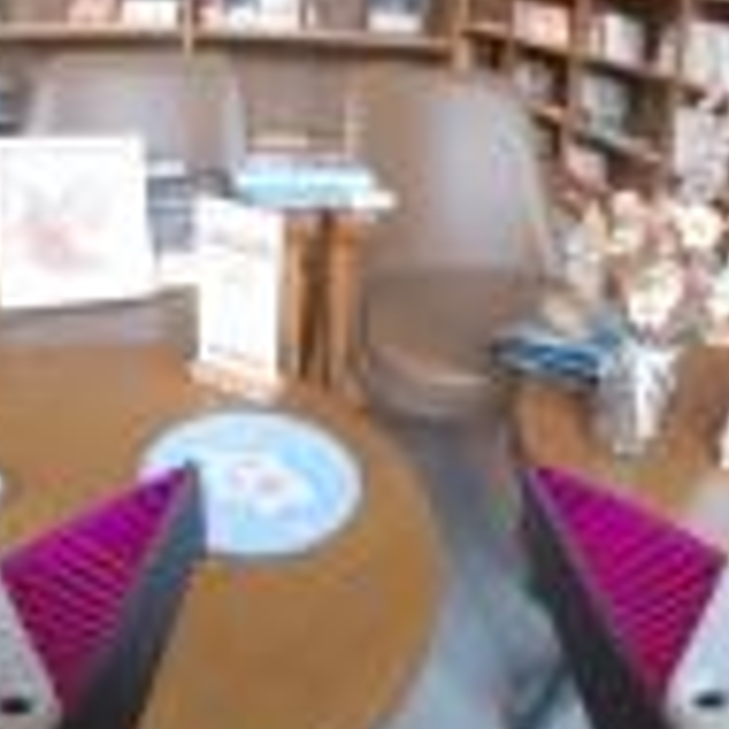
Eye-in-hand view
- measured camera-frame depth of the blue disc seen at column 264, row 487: 61.6 cm
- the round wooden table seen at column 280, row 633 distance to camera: 47.7 cm
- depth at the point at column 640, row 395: 65.4 cm
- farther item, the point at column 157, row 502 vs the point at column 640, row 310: The point at column 640, row 310
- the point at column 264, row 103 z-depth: 223.2 cm
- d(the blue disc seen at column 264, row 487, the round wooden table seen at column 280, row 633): 16.8 cm
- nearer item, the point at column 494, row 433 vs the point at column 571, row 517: The point at column 571, row 517
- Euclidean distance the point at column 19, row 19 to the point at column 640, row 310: 224.6 cm
